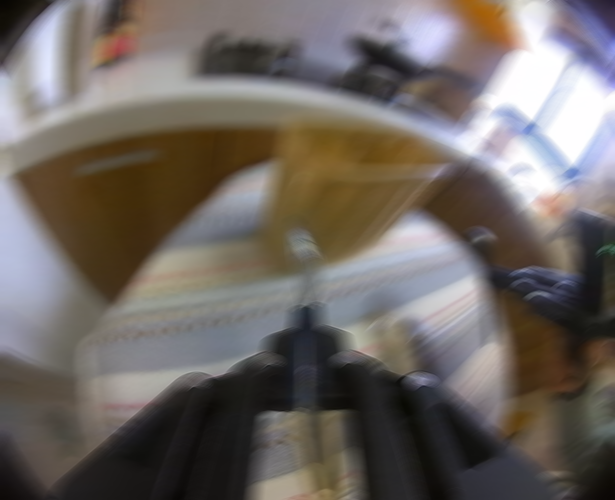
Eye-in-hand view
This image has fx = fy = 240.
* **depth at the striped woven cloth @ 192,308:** 0.206 m
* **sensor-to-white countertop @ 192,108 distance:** 0.236 m
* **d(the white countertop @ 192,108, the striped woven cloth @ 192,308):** 0.246 m
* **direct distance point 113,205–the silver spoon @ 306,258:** 0.383 m
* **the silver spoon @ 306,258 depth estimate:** 0.128 m
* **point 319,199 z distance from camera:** 0.170 m
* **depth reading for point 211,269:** 0.234 m
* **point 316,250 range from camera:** 0.231 m
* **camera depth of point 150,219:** 0.371 m
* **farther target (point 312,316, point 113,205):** Point 113,205
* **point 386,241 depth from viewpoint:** 0.339 m
